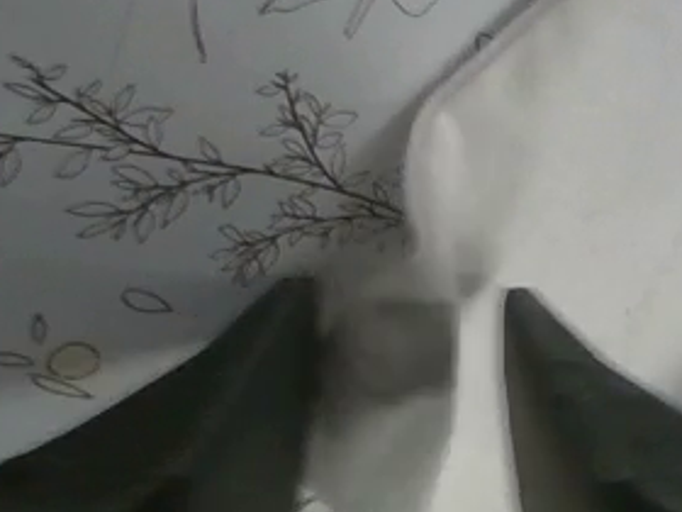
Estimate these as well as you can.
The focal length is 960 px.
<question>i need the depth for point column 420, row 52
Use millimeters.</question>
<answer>about 132 mm</answer>
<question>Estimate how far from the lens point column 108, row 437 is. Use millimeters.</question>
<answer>about 89 mm</answer>
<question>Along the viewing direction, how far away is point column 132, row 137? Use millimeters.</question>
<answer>about 126 mm</answer>
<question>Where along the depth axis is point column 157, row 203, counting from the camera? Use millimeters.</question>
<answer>about 133 mm</answer>
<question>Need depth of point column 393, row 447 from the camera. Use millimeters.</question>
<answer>about 168 mm</answer>
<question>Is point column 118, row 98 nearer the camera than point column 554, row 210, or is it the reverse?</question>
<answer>point column 118, row 98</answer>
